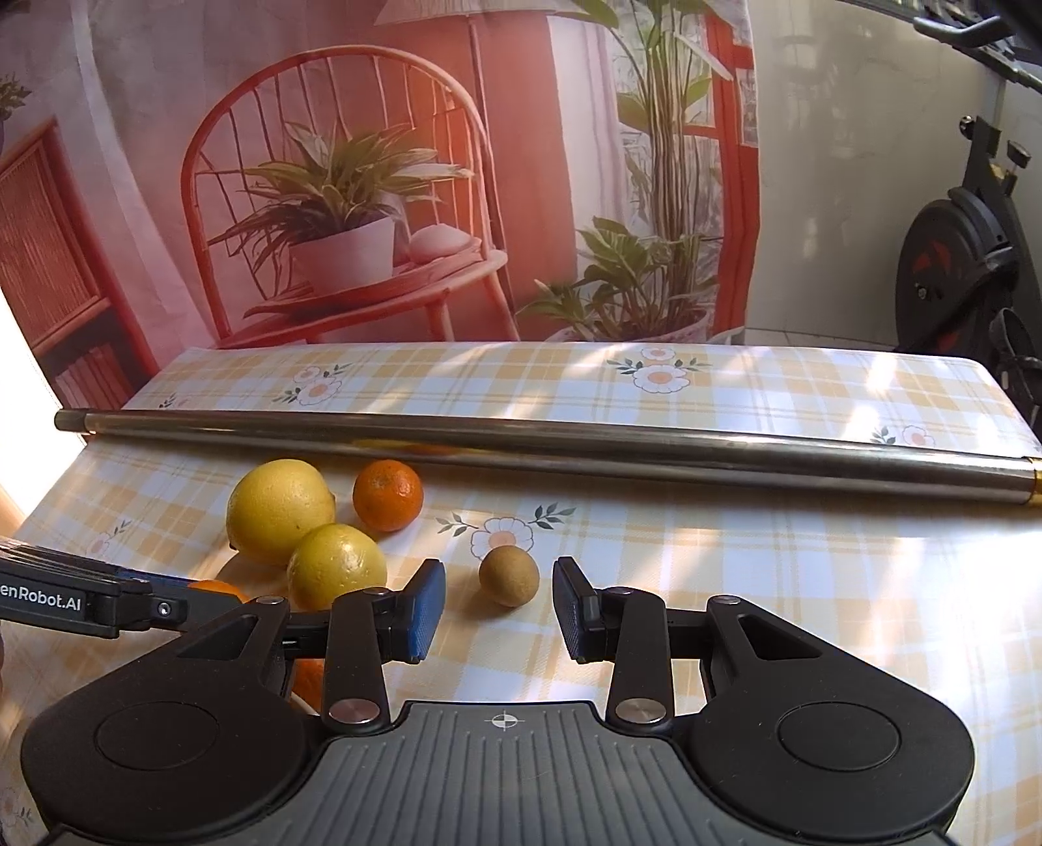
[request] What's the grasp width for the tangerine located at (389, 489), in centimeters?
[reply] Probably around 3.7 centimeters.
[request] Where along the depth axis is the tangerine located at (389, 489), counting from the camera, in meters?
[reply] It's 0.239 meters away.
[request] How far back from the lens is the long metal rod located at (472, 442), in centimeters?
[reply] 26.0 centimeters or so.
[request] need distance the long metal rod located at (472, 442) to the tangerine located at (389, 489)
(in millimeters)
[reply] approx 52 millimeters
